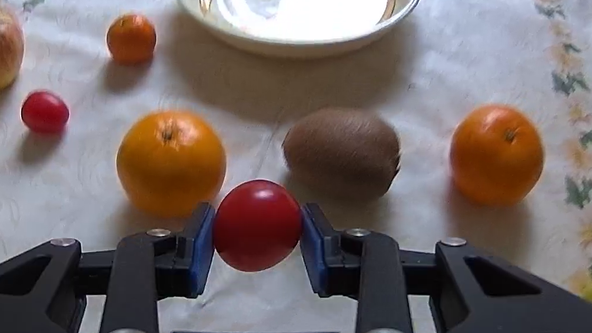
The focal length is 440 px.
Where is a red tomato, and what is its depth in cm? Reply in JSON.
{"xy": [258, 226], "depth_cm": 12.6}
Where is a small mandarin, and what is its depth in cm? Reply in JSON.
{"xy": [131, 37], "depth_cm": 29.5}
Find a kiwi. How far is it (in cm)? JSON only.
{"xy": [341, 152], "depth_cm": 21.3}
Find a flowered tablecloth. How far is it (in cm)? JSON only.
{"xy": [484, 42], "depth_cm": 30.6}
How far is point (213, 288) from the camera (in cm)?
20.5
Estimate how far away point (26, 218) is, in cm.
23.4
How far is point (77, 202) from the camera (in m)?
0.240
